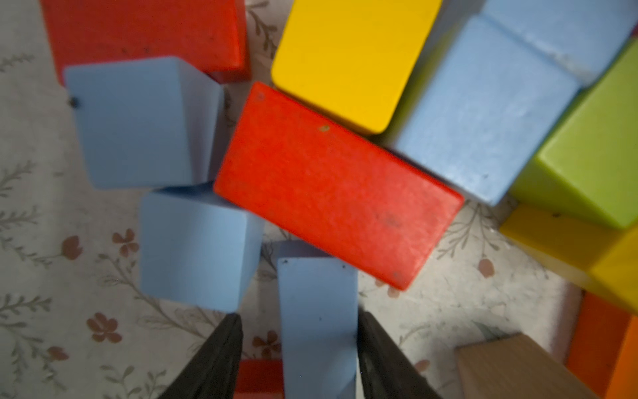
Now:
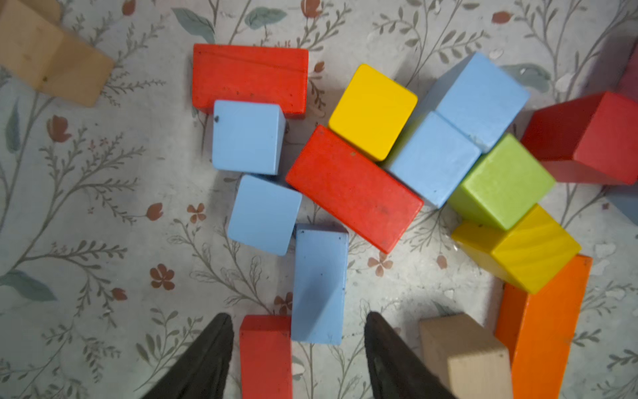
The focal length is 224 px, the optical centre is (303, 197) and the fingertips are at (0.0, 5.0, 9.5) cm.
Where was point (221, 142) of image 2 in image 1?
[88, 143]
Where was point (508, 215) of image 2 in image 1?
[626, 201]
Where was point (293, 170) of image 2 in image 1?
[225, 173]
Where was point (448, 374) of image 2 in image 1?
out of view
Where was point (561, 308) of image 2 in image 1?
out of view
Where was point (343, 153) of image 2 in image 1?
[307, 130]
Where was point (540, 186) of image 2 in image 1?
out of view
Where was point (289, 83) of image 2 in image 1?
[206, 17]
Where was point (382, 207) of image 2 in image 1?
[388, 218]
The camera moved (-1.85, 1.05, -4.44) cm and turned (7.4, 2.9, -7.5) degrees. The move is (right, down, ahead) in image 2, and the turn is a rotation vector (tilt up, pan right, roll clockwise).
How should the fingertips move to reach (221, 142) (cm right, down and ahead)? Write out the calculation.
Match in image 1: (88, 143)
Lens distortion: small
Without the rotation = (88, 143) rotated by (-7.4, -2.9, 7.5) degrees = (80, 142)
Disparity in x = 80 − 221 = -141 px
Pixels from centre = 80 − 303 = -223 px
Depth = (focal length × move right − pixels from centre × move ahead) ÷ disparity = (224 × (-1.85) − (-223) × (-4.44)) ÷ (-141) = (-414.4 − 990.12) ÷ (-141) = -1404.52 ÷ (-141) = 10.0 cm
Right of the camera = (x − centre x) × depth ÷ focal length = (221 − 303) × 10.0 ÷ 224 = -3.7 cm
Down from the camera = (y − centre y) × depth ÷ focal length = (142 − 197) × 10.0 ÷ 224 = -2.5 cm
Offset = (right, down, depth) − fingertips = (-3.7, -2.5, 10.0) − (0.0, 5.0, 9.5) = (-3.7, -7.5, 0.5) cm
Between the fingers? no
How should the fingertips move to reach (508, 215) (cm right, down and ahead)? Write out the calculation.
Match in image 1: (626, 201)
Lens distortion: small
Without the rotation = (626, 201) rotated by (-7.4, -2.9, 7.5) degrees = (595, 269)
Disparity in x = 595 − 508 = 87 px
Pixels from centre = 595 − 303 = 292 px
Depth = (focal length × move right − pixels from centre × move ahead) ÷ disparity = (224 × (-1.85) − 292 × (-4.44)) ÷ 87 = (-414.4 − (-1296.48)) ÷ 87 = 882.08 ÷ 87 = 10.1 cm
Right of the camera = (x − centre x) × depth ÷ focal length = (508 − 303) × 10.1 ÷ 224 = 9.2 cm
Down from the camera = (y − centre y) × depth ÷ focal length = (215 − 197) × 10.1 ÷ 224 = 0.8 cm
Offset = (right, down, depth) − fingertips = (9.2, 0.8, 10.1) − (0.0, 5.0, 9.5) = (9.2, -4.2, 0.6) cm
Between the fingers? no
